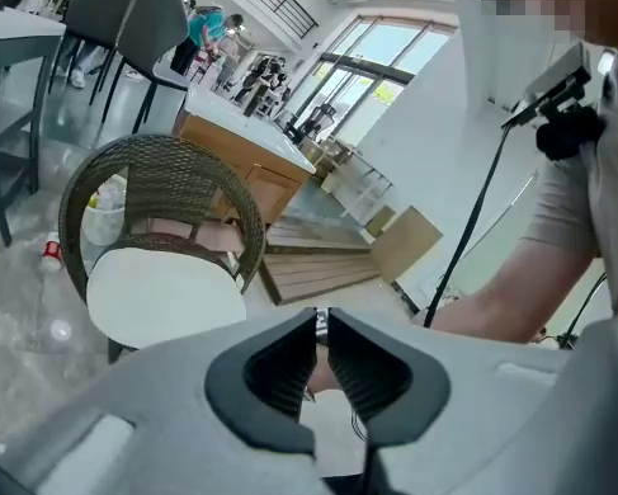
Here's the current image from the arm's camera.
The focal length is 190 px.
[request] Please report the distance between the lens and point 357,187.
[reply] Approx. 2.64m
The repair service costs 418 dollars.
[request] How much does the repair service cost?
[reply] 418 dollars
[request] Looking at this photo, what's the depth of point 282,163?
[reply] Approx. 0.76m
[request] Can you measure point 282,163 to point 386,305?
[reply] Approx. 1.92m
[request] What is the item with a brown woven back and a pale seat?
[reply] A wicker chair
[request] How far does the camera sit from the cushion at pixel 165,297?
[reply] Approx. 0.43m
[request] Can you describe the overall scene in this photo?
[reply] The photo shows a bright indoor room with tall windows, seen at a tilt past a gripper with dark jaws. A woven chair stands near a white-topped wooden cabinet, with other chairs on the left and a person in a teal top in the background. Someone's arm is visible on the right, near a mounted device with a black cable.
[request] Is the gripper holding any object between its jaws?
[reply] No, the gripper does not appear to be holding anything.
